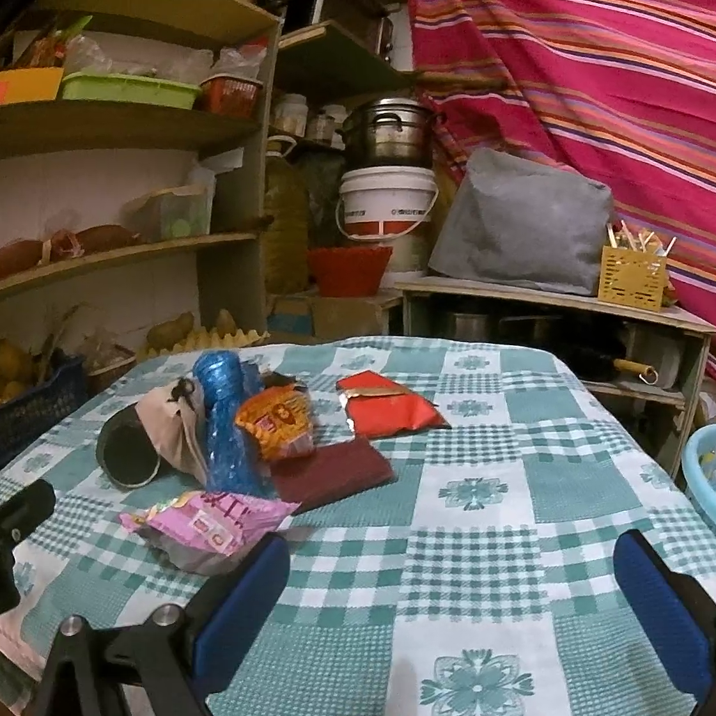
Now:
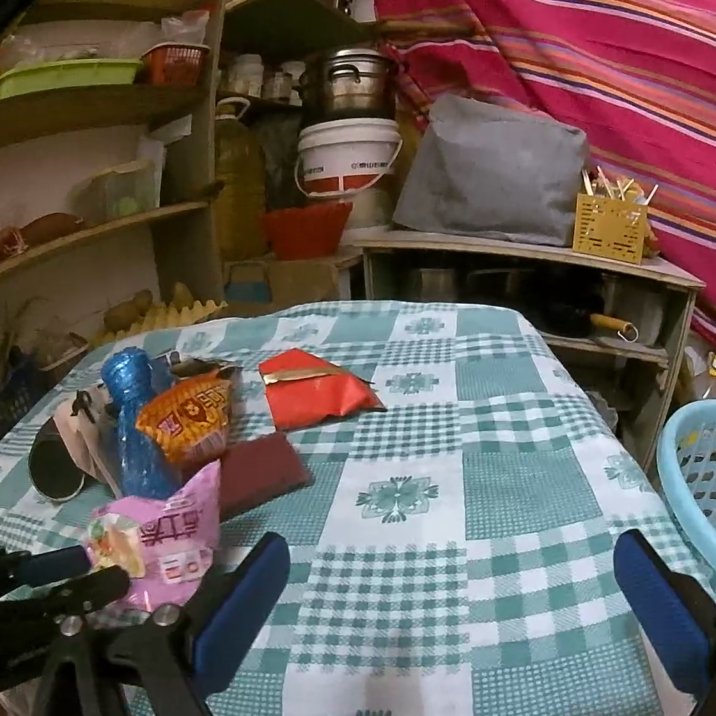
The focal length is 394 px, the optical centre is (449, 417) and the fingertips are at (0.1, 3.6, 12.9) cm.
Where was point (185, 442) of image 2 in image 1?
[281, 440]
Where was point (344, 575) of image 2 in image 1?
[437, 548]
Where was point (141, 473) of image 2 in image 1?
[229, 467]
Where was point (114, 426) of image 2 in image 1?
[206, 421]
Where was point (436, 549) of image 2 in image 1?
[512, 529]
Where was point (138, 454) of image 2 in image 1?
[226, 450]
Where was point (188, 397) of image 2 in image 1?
[278, 402]
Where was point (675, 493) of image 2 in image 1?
[700, 489]
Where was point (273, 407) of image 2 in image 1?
[354, 417]
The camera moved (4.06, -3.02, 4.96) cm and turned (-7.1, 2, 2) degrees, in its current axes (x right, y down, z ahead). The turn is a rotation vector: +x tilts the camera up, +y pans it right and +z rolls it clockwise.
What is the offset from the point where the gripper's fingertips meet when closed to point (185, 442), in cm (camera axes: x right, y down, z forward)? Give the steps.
Match in image 1: (281, 440)
Lens distortion: too large to triangulate
Depth by eye ≈ 21.4 cm
Right of the camera ≈ -17.2 cm
Down from the camera ≈ 1.7 cm
From the fingertips = (right, down, depth) - fingertips = (-17.2, 1.7, 21.4) - (0.1, 3.6, 12.9) = (-17.3, -1.9, 8.5) cm
Between the fingers? no
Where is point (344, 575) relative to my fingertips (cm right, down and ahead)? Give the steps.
Match in image 1: (437, 548)
Lens distortion: too large to triangulate
Depth by eye ≈ 18.5 cm
Right of the camera ≈ -5.4 cm
Down from the camera ≈ 8.1 cm
From the fingertips = (right, down, depth) - fingertips = (-5.4, 8.1, 18.5) - (0.1, 3.6, 12.9) = (-5.5, 4.5, 5.6) cm
Between the fingers? no
